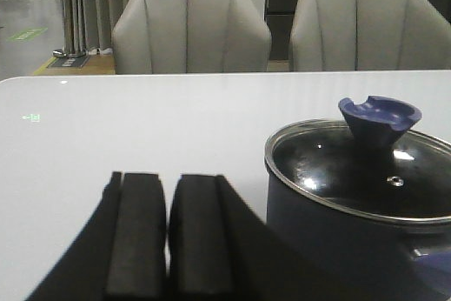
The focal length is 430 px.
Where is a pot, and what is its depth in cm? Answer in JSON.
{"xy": [361, 229], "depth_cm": 29.2}
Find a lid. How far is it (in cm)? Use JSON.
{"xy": [417, 177], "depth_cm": 32.6}
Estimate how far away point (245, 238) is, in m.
0.083
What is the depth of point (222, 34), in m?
1.343
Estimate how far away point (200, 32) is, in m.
1.364
